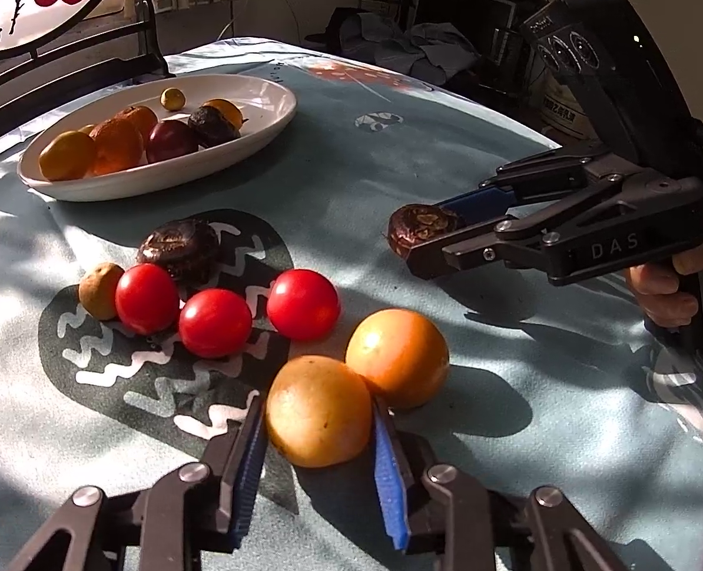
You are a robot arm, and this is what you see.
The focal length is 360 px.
The small tan fruit located at 100,291 nearer to the lens than the surface at 582,509? (Y/N) N
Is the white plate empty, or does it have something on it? It has something on it
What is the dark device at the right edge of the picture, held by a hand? A hand-held gripper
What's farther from the viewpoint: the orange located at 320,411 or the surface at 478,319? the surface at 478,319
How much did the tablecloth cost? Can't tell from the photo
